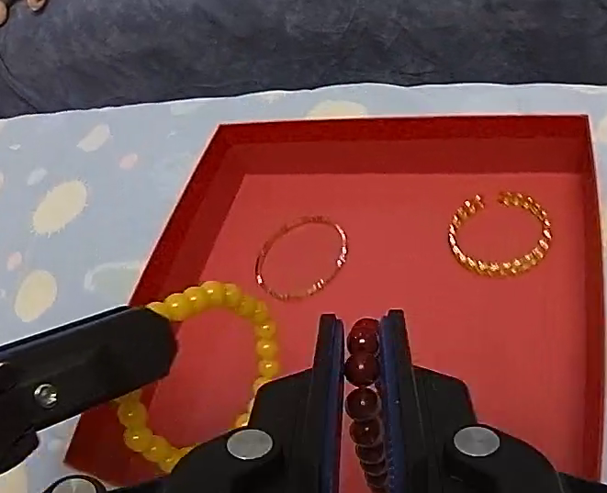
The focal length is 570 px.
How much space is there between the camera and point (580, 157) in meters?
0.31

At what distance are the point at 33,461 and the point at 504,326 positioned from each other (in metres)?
0.29

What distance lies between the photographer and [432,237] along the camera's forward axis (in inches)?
13.04

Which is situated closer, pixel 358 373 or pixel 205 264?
pixel 358 373

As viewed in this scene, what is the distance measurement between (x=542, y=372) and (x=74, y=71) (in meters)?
1.02

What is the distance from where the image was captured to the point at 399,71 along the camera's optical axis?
848mm

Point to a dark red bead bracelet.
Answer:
(363,403)

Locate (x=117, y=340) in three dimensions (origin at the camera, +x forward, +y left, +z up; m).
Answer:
(0.127, 0.044, -0.022)

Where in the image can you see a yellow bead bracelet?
(214, 302)

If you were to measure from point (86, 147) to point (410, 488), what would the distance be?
1.664 feet

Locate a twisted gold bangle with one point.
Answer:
(500, 235)

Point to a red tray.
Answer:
(590, 311)

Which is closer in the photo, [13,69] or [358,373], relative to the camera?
[358,373]

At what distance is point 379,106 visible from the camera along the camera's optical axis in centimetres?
41.9

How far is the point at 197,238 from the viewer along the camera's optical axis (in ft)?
1.20

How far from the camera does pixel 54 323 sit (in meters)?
0.38

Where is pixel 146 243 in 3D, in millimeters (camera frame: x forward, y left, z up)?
(404, 114, 1)

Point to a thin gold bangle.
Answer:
(303, 258)

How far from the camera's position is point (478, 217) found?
32.9 centimetres

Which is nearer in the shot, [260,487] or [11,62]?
[260,487]

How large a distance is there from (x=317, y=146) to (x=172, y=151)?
153 mm

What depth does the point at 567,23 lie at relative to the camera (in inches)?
27.68
